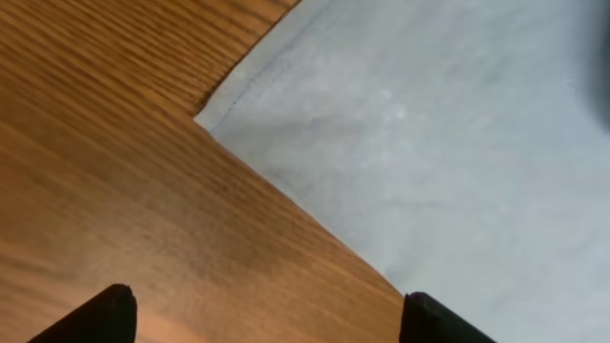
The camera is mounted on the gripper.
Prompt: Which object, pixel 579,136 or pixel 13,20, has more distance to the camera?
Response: pixel 579,136

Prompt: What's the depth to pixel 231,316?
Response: 20.0 cm

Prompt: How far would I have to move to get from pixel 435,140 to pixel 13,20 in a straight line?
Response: 18.1 cm

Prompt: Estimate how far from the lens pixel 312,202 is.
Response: 18.9 cm

